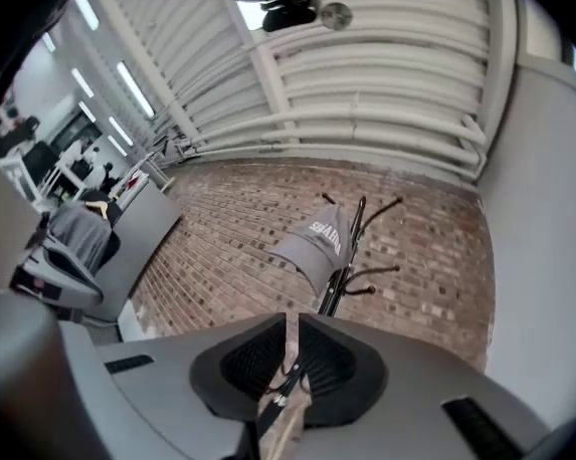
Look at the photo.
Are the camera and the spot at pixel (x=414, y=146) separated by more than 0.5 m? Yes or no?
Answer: yes
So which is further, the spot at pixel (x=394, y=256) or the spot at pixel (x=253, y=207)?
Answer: The spot at pixel (x=253, y=207), I'd say.
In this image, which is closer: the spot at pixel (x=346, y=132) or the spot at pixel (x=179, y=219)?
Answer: Going with the spot at pixel (x=346, y=132).
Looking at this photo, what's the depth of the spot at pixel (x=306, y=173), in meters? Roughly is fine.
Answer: Around 1.5 m.
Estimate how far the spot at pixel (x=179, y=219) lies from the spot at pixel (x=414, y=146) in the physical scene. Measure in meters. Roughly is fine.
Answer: Around 2.6 m, point to point.
